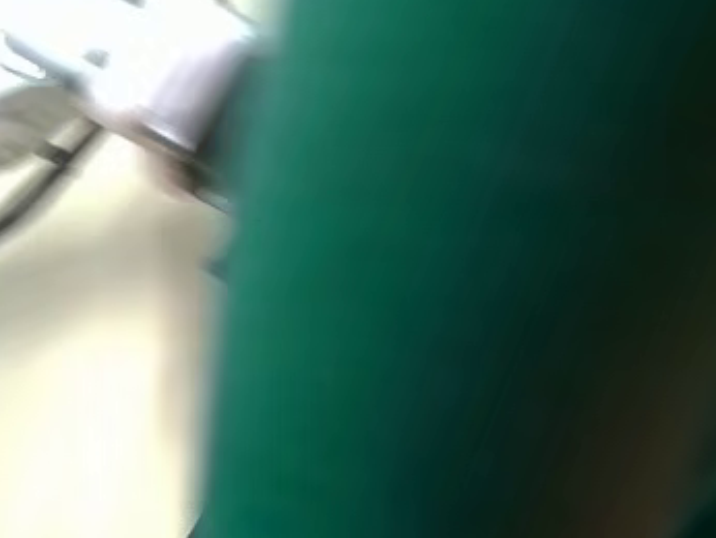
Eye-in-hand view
Between pixel <640, 218> and pixel <3, 63>, the more distant from the lens is pixel <3, 63>.
Pixel <288, 251> has a depth from the camera of 6 cm.
The range from the camera to pixel <505, 346> is 6 cm.
